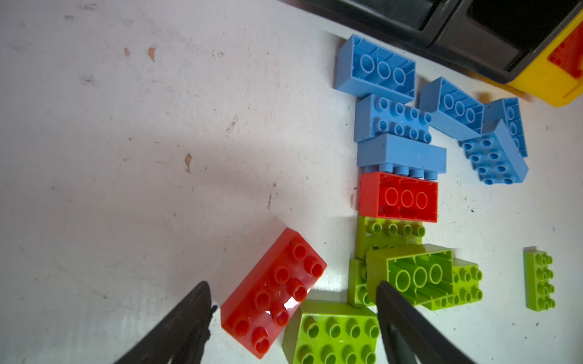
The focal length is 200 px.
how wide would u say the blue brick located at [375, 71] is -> 1.4 inches
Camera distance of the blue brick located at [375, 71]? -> 6.2 inches
